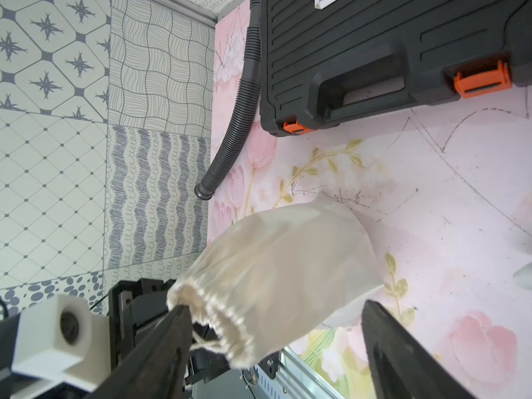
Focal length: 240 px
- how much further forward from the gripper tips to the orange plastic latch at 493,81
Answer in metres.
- Approximately 0.156 metres.
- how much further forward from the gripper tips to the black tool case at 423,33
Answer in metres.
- Approximately 0.194 metres.
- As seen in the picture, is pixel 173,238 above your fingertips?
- Yes.
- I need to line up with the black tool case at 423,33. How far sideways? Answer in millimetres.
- Right: 136 millimetres.
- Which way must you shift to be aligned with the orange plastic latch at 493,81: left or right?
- Right.
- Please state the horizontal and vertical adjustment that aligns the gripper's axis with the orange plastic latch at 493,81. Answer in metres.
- Right: 0.185 metres / up: 0.069 metres.
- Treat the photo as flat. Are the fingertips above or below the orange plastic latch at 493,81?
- Below.
